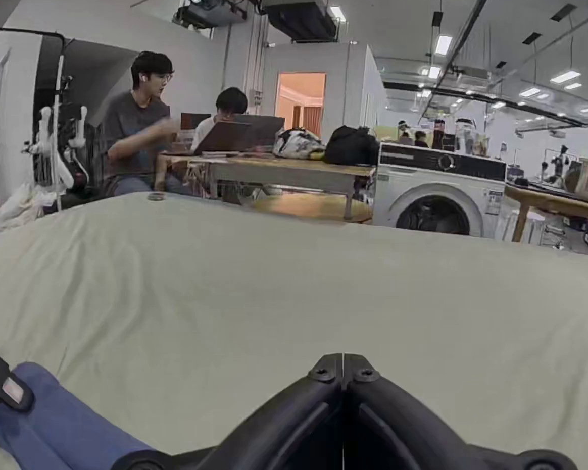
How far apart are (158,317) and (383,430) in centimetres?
40.1

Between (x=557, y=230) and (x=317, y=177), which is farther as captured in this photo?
(x=557, y=230)

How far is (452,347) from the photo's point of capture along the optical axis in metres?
0.334

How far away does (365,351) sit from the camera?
1.120 feet

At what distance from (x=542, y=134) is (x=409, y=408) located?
860.6 cm

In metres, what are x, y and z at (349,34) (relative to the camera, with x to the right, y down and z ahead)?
(1.300, -5.431, 6.410)

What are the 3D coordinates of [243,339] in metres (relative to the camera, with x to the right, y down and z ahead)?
(-0.069, 0.137, 0.362)

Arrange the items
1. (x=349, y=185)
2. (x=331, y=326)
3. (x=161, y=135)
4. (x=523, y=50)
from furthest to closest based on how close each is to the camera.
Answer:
(x=523, y=50)
(x=161, y=135)
(x=349, y=185)
(x=331, y=326)

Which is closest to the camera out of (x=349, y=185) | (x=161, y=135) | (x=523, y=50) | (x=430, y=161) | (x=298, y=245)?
(x=298, y=245)

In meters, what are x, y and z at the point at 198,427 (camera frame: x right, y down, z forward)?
(-0.099, 0.182, 0.229)

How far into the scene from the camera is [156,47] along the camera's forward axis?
4087mm

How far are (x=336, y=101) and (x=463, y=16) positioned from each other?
13.620 ft

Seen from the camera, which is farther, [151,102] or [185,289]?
[151,102]

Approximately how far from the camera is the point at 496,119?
5.849 m

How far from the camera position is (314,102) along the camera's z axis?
6179 millimetres

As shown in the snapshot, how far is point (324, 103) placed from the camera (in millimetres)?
5764

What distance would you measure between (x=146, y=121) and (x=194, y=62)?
460.5 cm

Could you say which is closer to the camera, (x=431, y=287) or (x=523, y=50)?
(x=431, y=287)

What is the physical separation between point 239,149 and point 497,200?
1264 mm

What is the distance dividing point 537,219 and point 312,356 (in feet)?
8.306

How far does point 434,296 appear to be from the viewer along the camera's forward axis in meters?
0.473

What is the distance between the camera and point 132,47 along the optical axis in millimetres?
3663

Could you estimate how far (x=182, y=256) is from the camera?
1.978ft
